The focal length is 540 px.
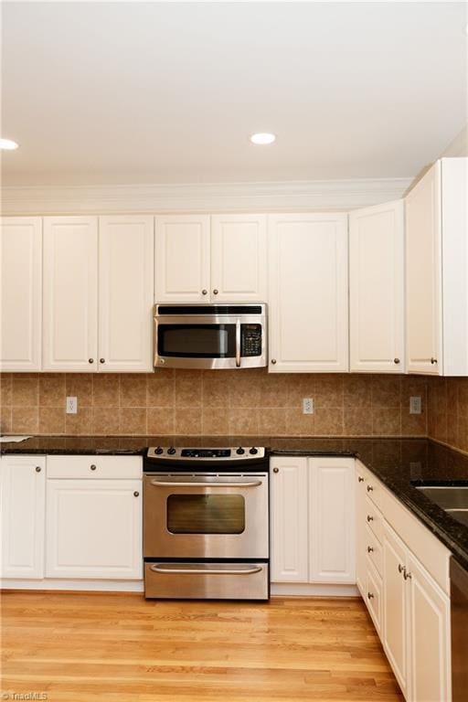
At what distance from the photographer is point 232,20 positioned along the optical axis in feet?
6.31

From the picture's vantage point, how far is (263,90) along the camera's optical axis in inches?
95.3

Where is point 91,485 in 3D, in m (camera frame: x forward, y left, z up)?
(3.25, 0.86, -0.81)

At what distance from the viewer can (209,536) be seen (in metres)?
3.17

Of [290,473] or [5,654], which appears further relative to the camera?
[290,473]

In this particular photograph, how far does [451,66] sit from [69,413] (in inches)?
121

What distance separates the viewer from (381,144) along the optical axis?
305 cm

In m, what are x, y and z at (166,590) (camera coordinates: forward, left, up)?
(3.16, 0.39, -1.40)

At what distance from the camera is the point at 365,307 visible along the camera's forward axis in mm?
3279

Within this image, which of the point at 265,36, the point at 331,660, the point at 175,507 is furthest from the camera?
the point at 175,507

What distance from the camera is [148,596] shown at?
10.4 ft

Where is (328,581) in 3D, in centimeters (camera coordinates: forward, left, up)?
(317, -56, -136)

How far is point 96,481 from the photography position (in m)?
3.25

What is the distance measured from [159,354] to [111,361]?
1.10ft

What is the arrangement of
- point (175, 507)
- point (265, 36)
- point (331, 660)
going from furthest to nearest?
point (175, 507), point (331, 660), point (265, 36)

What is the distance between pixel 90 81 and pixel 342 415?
2.51 m

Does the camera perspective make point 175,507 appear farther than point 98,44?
Yes

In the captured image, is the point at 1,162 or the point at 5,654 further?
the point at 1,162

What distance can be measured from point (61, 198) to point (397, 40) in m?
2.52

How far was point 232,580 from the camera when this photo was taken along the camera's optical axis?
10.3 feet

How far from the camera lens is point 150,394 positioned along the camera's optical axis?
149 inches

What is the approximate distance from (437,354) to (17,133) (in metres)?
2.45

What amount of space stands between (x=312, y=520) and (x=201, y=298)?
1.53m
